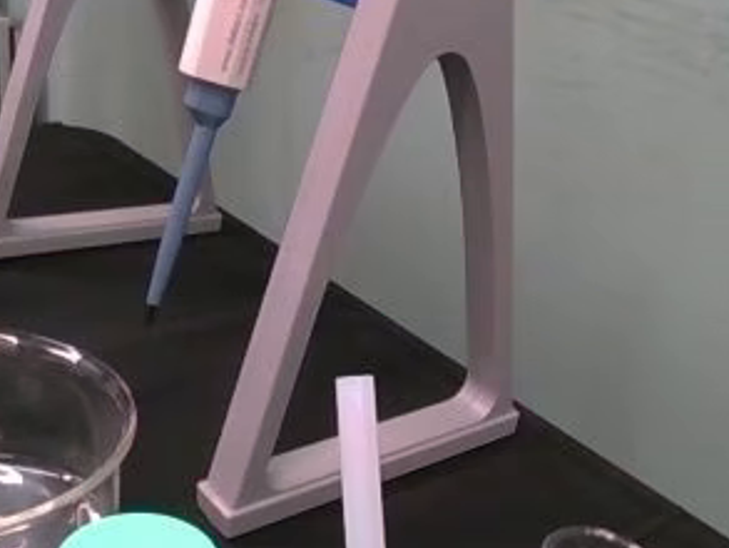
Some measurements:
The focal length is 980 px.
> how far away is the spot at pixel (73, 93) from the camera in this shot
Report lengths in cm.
161.0
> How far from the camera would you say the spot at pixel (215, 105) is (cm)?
40.2
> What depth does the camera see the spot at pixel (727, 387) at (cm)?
71.6
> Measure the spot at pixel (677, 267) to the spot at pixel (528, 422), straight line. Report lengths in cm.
28.9
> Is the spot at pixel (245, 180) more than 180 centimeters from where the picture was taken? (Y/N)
N
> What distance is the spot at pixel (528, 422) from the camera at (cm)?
49.9
